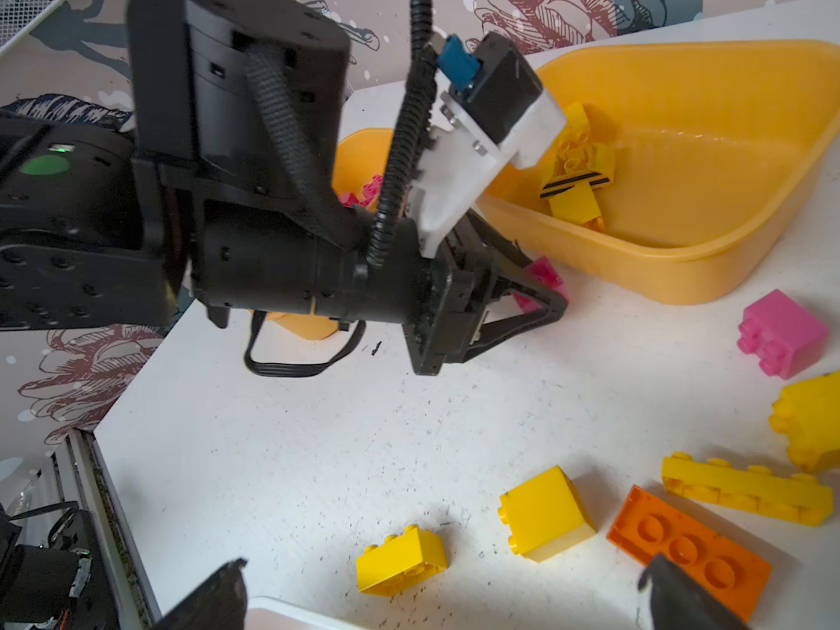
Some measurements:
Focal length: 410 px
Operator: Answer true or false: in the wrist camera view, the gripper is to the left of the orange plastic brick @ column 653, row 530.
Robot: True
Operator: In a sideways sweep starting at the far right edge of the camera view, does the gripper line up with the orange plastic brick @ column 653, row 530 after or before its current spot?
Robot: Before
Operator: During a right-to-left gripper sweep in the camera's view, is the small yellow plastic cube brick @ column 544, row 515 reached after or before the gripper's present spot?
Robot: Before
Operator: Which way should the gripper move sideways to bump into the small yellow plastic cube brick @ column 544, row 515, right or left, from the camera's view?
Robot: Right
